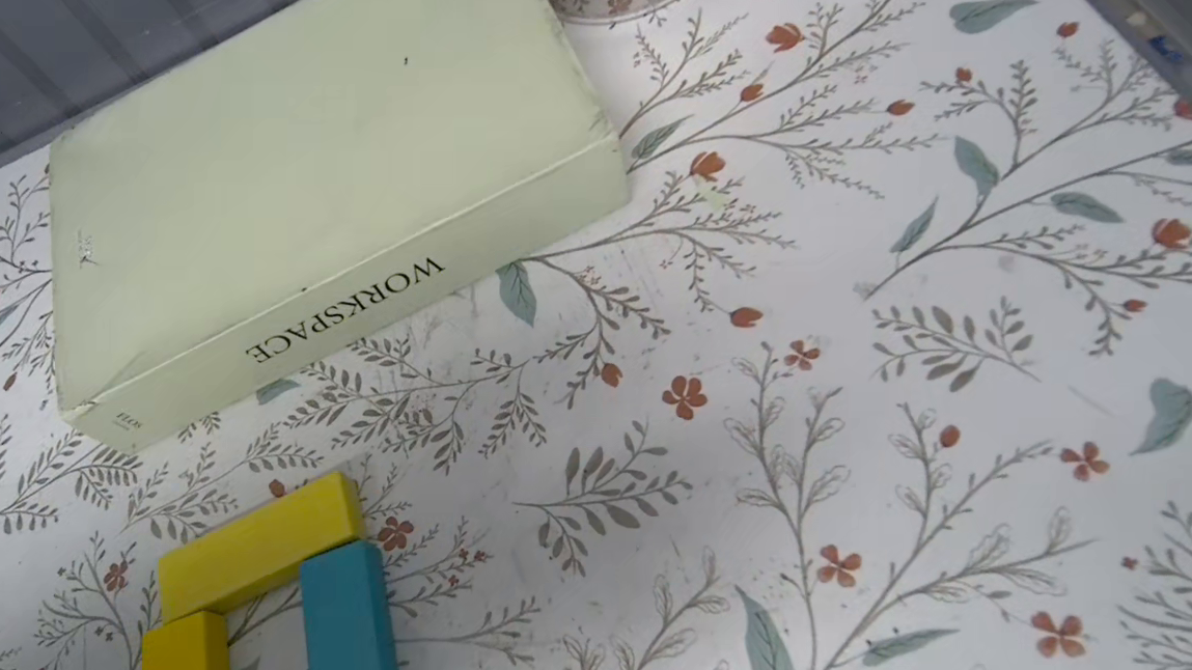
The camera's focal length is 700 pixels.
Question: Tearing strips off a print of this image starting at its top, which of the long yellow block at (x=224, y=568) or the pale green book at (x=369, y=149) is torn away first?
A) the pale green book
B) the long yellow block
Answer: A) the pale green book

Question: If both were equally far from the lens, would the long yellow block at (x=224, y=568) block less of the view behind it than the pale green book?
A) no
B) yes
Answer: B) yes

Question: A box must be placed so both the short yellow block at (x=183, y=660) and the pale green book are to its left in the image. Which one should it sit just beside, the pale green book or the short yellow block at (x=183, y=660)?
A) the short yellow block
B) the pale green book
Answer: B) the pale green book

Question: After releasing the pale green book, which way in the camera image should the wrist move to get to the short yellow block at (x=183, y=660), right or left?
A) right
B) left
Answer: B) left

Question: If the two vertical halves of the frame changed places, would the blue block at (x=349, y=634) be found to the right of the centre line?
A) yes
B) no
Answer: A) yes

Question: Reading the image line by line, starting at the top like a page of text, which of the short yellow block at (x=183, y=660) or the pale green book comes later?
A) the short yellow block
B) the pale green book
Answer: A) the short yellow block

